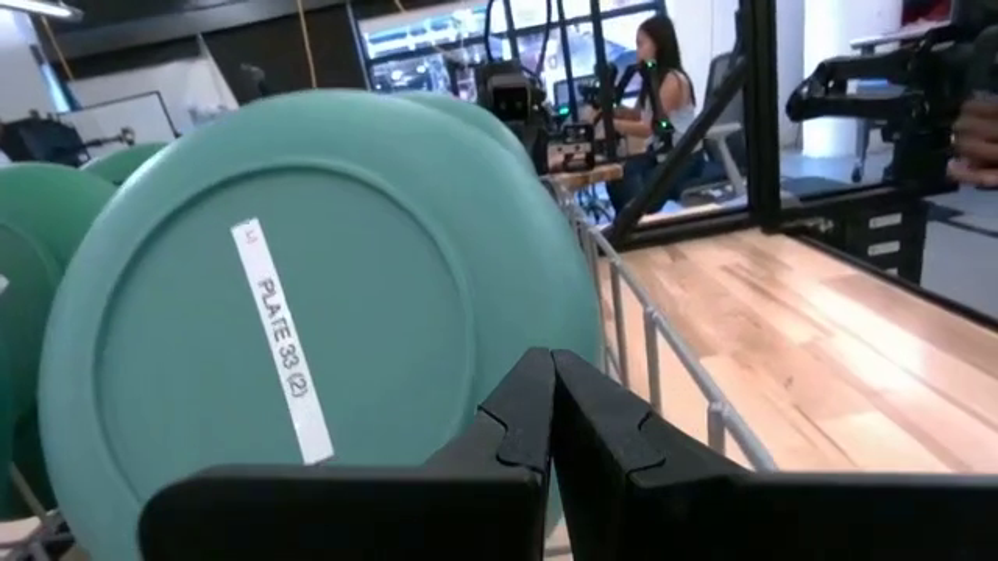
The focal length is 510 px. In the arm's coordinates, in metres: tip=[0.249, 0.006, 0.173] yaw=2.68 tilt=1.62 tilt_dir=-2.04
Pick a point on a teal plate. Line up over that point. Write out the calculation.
Teal plate: at (312, 296)
Spot straight below the gripper: below the picture
Gap right in the picture ≈ -0.085 m
Gap up in the picture ≈ 0.085 m
Picture right, in the arm's axes = (cos(yaw), sin(yaw)) = (cos(2.68), sin(2.68)) = (-0.895, 0.445)
Picture up, in the arm's axes = (-sin(yaw), cos(yaw)) = (-0.445, -0.895)
Move = gap right * picture right + gap up * picture up = -0.085 * (-0.895, 0.445) + 0.085 * (-0.445, -0.895) = (0.038, -0.114) m
Target = tip + move = (0.249, 0.006) + (0.038, -0.114) = (0.287, -0.108) m
Distance to move = sqrt(0.038^2 + (-0.114)^2) = 0.120 m
Lined up already (within 0.02 m)? 0.120 >= 0.02, so no
